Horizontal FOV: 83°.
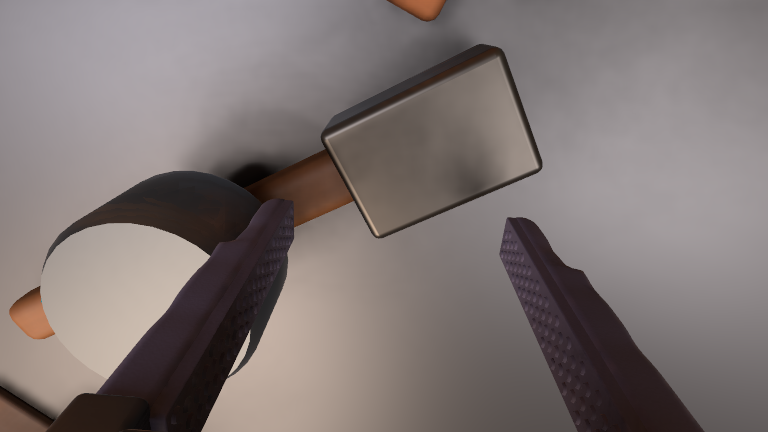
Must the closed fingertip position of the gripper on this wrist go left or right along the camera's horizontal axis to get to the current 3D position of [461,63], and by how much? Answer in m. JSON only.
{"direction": "right", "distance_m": 0.024}

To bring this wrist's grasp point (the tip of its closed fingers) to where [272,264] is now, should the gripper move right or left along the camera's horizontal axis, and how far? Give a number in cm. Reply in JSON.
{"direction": "left", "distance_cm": 4.1}

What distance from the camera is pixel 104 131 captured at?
0.23 meters

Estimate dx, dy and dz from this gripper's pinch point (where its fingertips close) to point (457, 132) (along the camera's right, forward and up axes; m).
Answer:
(0.024, 0.005, 0.038)

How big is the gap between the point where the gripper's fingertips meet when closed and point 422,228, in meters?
0.08

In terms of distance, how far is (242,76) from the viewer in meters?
0.21

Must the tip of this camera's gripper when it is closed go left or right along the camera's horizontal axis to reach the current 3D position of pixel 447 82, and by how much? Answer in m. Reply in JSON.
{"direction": "right", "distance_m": 0.019}

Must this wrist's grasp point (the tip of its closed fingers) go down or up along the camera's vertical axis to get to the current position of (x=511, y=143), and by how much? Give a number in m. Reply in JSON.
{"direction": "up", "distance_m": 0.034}

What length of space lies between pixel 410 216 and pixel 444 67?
0.208 feet

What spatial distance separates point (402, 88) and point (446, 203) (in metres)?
0.05

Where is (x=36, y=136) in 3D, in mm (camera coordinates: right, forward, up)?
(-184, 228, 42)

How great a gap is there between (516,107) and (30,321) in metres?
0.28

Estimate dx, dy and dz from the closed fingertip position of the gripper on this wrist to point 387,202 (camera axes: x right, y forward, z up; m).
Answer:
(-0.004, 0.018, 0.010)

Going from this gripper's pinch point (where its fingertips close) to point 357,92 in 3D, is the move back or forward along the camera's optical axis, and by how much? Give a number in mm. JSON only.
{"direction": "forward", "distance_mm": 47}

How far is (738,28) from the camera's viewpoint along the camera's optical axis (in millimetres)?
198

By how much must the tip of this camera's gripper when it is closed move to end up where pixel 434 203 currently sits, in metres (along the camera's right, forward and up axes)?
(0.016, 0.018, 0.010)

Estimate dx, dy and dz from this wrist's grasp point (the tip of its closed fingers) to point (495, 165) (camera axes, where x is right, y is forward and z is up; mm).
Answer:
(40, 10, 25)

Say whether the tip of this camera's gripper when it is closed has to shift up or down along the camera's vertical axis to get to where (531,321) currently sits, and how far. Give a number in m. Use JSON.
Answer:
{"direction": "down", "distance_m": 0.027}

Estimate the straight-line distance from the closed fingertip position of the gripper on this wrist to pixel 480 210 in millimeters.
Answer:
85

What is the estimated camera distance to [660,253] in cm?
24.6
